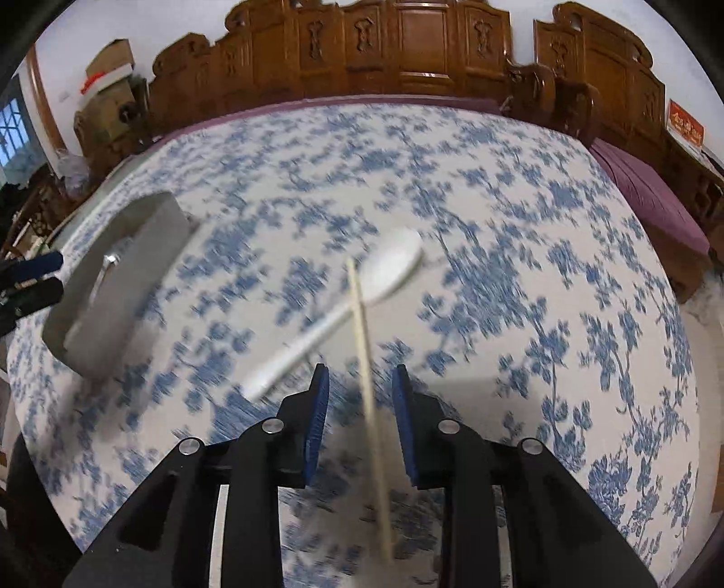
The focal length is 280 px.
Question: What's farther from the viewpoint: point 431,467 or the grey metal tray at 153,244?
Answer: The grey metal tray at 153,244, I'd say.

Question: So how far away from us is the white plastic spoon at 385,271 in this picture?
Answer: About 0.189 m from the camera.

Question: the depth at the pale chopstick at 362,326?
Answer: Approximately 0.177 m.

